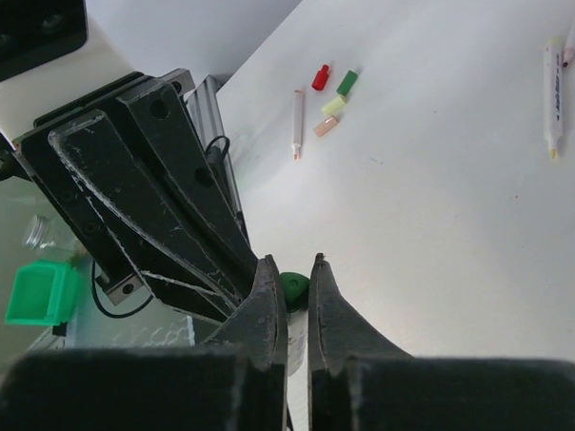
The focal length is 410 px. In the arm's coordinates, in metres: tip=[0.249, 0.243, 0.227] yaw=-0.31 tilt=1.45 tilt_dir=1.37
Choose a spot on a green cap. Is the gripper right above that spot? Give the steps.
Green cap: pixel (293, 281)
Going straight down, the gripper lands at: (495, 356)
Gap right in the picture ≈ 0.015 m (measured parallel to the ground, though from here the point appears left of the landing spot)
Gap up in the picture ≈ -0.015 m (measured parallel to the ground, though from here the point appears above the landing spot)
Picture right, in the arm's axes = (cos(yaw), sin(yaw)) = (cos(-0.31), sin(-0.31)) = (0.952, -0.305)
Picture up, in the arm's axes = (-sin(yaw), cos(yaw)) = (0.305, 0.952)
Move = gap right · picture right + gap up · picture up = 0.015 · (0.952, -0.305) + (-0.015) · (0.305, 0.952) = (0.010, -0.019) m
Target = tip + move = (0.249, 0.243) + (0.010, -0.019) = (0.259, 0.224) m
Length of the move = √(0.010² + (-0.019)²) = 0.021 m
Lined up (within 0.02 m)? 0.021 ≥ 0.02, so no
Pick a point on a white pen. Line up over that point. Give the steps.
White pen: pixel (554, 106)
Going straight down, the gripper lands at: (495, 356)
Gap right in the picture ≈ 0.091 m
Gap up in the picture ≈ 0.177 m
Picture right, in the arm's axes = (cos(yaw), sin(yaw)) = (cos(-0.31), sin(-0.31)) = (0.952, -0.305)
Picture up, in the arm's axes = (-sin(yaw), cos(yaw)) = (0.305, 0.952)
Move = gap right · picture right + gap up · picture up = 0.091 · (0.952, -0.305) + 0.177 · (0.305, 0.952) = (0.141, 0.141) m
Target = tip + move = (0.249, 0.243) + (0.141, 0.141) = (0.390, 0.384) m
Length of the move = √(0.141² + 0.141²) = 0.199 m
Lined up to begin with (within 0.02 m)? 0.199 ≥ 0.02, so no
